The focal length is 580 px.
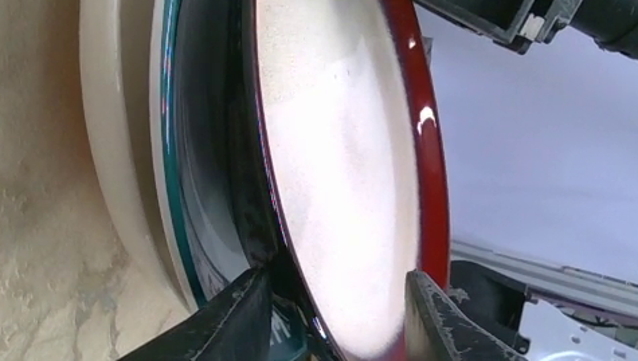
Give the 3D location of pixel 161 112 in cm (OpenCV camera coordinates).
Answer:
(-3.4, -1.5, 12.8)

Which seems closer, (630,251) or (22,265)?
(22,265)

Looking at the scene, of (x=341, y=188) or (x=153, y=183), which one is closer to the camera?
(x=153, y=183)

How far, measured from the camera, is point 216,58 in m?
0.140

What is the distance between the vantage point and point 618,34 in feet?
0.766

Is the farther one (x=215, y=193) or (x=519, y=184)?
(x=519, y=184)

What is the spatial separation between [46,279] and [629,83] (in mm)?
512

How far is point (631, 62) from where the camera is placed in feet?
1.656

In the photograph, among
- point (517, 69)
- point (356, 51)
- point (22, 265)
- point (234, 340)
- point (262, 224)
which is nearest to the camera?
point (234, 340)

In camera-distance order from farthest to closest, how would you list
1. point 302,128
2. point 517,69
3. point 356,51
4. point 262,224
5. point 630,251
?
point 630,251 → point 517,69 → point 356,51 → point 302,128 → point 262,224

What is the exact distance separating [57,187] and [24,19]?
53mm

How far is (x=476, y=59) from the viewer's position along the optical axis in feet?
1.900

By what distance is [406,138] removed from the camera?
0.284m

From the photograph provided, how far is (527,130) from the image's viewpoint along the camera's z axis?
1.981 ft

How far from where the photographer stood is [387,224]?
260 mm

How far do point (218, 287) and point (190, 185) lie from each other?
0.029 metres

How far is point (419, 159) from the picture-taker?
0.945ft

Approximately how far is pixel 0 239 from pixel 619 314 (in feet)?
2.305

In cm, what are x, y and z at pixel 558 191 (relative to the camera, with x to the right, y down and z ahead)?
(27.2, 1.2, 63.7)

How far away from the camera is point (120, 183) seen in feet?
0.467

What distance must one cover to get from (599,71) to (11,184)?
1.659 feet

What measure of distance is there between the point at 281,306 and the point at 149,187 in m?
0.043

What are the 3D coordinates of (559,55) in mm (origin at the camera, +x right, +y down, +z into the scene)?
(229, -119, 534)
